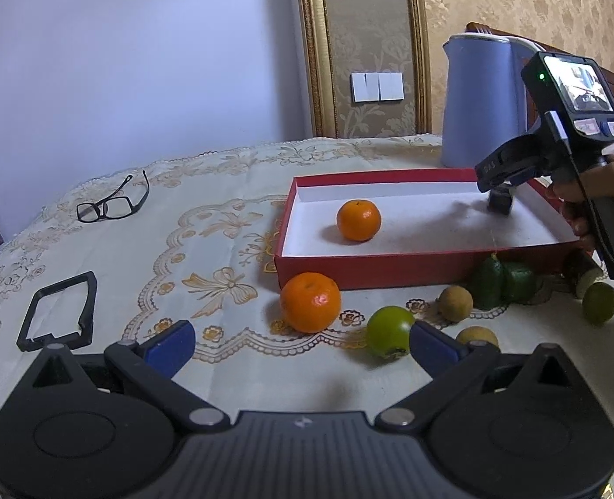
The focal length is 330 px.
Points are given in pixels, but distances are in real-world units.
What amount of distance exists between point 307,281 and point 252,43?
2.916 feet

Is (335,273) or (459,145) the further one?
(459,145)

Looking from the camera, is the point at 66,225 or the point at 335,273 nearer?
the point at 335,273

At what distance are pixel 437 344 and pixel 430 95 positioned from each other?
105.8 cm

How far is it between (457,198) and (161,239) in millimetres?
374

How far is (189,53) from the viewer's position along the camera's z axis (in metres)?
0.80

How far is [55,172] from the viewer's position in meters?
0.84

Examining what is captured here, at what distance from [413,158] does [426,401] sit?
54.1 cm

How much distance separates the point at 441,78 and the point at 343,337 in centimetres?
108.3

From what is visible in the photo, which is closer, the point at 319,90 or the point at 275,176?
the point at 275,176

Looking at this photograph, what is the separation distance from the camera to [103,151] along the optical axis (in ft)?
2.83

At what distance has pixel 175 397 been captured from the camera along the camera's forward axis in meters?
0.07

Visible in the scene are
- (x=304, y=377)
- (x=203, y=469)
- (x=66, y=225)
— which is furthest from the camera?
(x=66, y=225)

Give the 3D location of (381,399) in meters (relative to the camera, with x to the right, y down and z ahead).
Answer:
(0.044, 0.088, 0.175)

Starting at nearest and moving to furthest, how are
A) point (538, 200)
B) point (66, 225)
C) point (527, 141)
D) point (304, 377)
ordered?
point (304, 377) < point (527, 141) < point (538, 200) < point (66, 225)

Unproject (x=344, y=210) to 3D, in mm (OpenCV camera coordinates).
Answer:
(36, -38, 312)

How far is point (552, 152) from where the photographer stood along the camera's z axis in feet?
0.65

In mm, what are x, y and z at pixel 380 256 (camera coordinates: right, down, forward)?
(55, 5, 240)

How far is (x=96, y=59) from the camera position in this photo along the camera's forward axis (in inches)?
28.32

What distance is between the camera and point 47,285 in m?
0.30

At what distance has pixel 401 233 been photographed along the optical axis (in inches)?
12.88

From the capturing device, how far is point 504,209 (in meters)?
0.34

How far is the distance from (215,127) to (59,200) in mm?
518
